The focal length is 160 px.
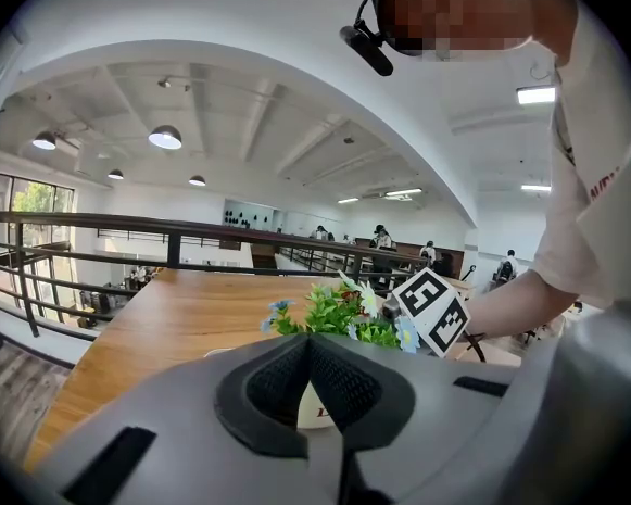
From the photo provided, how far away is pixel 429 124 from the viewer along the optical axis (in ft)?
5.491

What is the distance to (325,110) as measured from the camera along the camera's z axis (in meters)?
2.707

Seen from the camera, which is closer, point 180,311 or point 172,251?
point 180,311

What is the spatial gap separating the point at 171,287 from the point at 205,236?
0.377m

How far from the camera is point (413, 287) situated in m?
0.203

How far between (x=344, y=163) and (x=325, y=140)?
1.016m

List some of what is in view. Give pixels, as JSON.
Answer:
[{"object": "flower", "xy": [339, 311]}]

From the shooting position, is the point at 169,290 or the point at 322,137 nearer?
the point at 169,290

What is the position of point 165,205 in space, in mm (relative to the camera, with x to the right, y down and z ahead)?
(-5248, -1670, 4408)

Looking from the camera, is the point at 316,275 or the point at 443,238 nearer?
the point at 316,275

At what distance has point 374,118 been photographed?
3.797 feet

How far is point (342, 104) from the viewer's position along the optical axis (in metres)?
1.056

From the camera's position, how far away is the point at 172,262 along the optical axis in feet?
2.189

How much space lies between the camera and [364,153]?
3886mm

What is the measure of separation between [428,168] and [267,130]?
155.46 inches

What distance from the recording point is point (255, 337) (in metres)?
0.329

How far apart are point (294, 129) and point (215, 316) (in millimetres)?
4598

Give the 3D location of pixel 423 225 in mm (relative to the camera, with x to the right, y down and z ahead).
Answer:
(3537, -895, 4859)
